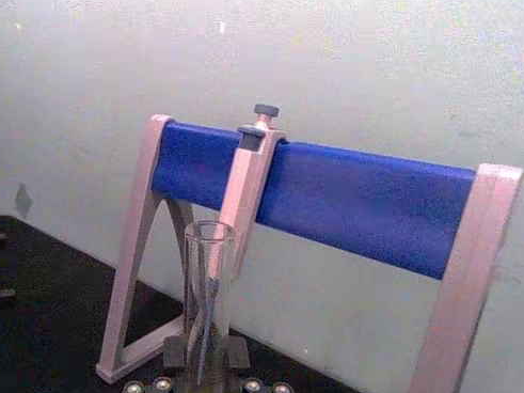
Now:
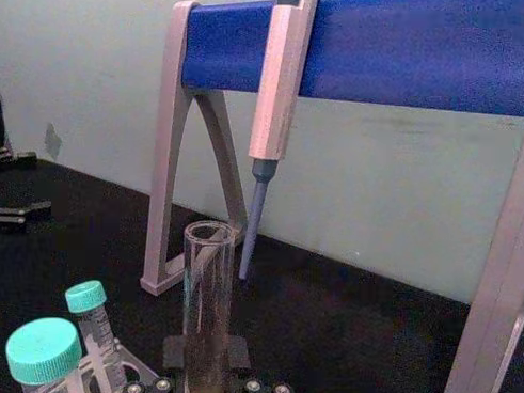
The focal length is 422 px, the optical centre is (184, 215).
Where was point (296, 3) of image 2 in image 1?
[256, 149]
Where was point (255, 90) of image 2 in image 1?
[217, 209]
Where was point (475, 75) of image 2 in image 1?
[401, 235]
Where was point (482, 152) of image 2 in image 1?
[416, 276]
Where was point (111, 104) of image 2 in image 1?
[84, 177]
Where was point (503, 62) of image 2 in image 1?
[422, 229]
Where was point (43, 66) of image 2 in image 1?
[21, 131]
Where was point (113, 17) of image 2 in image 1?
[94, 101]
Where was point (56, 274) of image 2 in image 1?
[11, 353]
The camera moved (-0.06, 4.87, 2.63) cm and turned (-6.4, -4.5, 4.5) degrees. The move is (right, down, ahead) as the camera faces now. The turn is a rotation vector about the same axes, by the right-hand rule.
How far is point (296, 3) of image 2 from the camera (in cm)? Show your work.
Match in image 1: (256, 149)
Lens distortion: small
Without the rotation = (256, 149) rotated by (6.4, 4.5, -4.5) degrees = (285, 91)
Parallax in y = 91 - 3 = 88 px
Pixels from centre = 91 - 215 = -124 px
Depth = (focal length * move down - pixels from centre * move ahead) / parallax = (422 * 4.87 - (-124) * 2.63) / 88 = (2055.14 - (-326.12)) / 88 = 2381.26 / 88 = 27.1 cm
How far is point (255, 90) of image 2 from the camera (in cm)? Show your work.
Match in image 1: (217, 209)
Lens distortion: small
Without the rotation = (217, 209) rotated by (6.4, 4.5, -4.5) degrees = (249, 157)
Parallax in y = 157 - 90 = 67 px
Pixels from centre = 157 - 215 = -58 px
Depth = (focal length * move down - pixels from centre * move ahead) / parallax = (422 * 4.87 - (-58) * 2.63) / 67 = (2055.14 - (-152.54)) / 67 = 2207.68 / 67 = 33.0 cm
